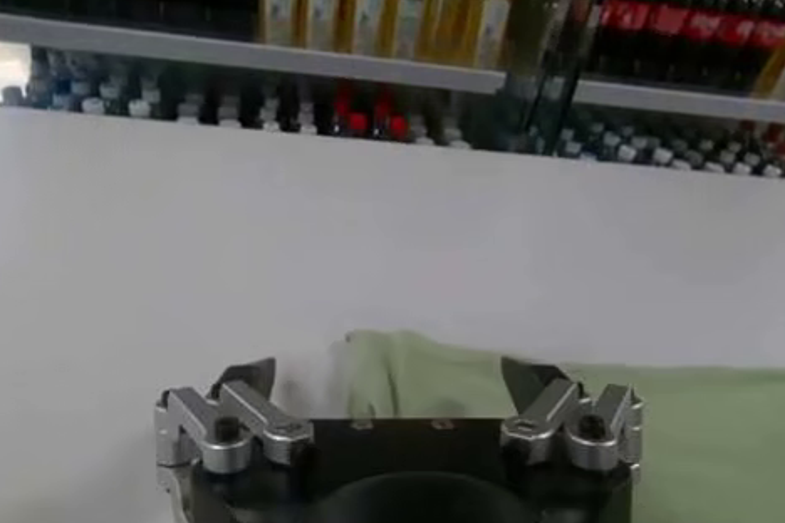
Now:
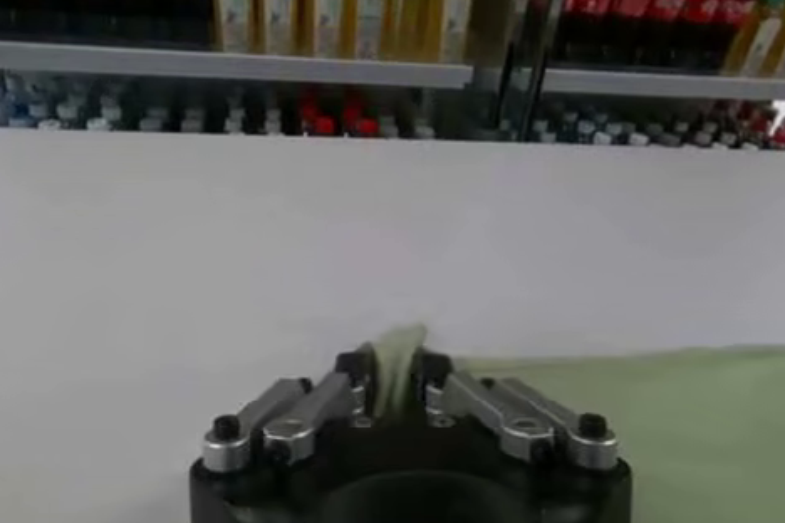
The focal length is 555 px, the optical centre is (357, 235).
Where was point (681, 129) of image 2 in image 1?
[706, 147]
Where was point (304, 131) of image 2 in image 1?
[336, 126]
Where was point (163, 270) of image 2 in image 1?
[234, 251]
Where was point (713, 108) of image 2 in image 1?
[739, 128]
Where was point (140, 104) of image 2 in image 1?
[177, 87]
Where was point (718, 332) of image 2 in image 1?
[740, 344]
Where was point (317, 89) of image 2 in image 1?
[351, 85]
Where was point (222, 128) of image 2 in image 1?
[257, 116]
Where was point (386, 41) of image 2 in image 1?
[423, 42]
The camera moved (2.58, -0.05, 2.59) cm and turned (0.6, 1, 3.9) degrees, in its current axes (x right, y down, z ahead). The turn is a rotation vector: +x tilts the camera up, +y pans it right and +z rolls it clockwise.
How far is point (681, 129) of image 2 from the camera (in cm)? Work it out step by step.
Match in image 1: (706, 147)
Lens distortion: small
Corrected for the turn = (706, 147) rotated by (-0.6, -1, -3.9) degrees = (686, 131)
Disparity in x = 686 - 681 = 5 px, too small to triangulate
Depth ~ 122.1 cm
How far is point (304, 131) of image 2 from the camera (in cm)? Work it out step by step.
Match in image 1: (336, 126)
Lens distortion: small
Corrected for the turn = (336, 126) rotated by (-0.6, -1, -3.9) degrees = (319, 134)
Disparity in x = 319 - 304 = 15 px
Pixels from centre = 319 - 357 = -38 px
Depth = (focal length * move right - pixels from centre * move ahead) / disparity = (555 * 2.58 - (-38) * 2.59) / 15 = (1431.9 - (-98.42)) / 15 = 1530.32 / 15 = 102.0 cm
